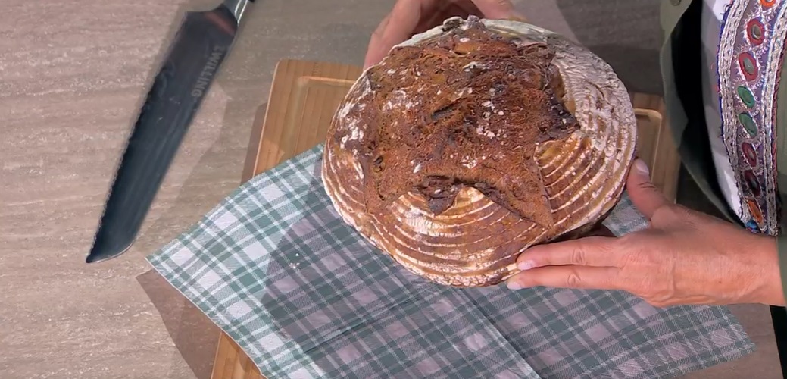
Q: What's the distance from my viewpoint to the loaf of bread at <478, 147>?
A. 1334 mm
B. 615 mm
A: B. 615 mm
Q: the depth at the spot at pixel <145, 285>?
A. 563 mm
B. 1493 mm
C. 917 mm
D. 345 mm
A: C. 917 mm
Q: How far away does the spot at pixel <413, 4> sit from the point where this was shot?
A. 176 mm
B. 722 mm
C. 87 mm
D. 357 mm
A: B. 722 mm
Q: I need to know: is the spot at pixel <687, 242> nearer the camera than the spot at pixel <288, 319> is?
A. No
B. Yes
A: B. Yes
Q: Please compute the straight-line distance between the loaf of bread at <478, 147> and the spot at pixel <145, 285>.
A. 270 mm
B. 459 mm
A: B. 459 mm
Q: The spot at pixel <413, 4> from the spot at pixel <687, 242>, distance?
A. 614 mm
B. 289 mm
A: B. 289 mm
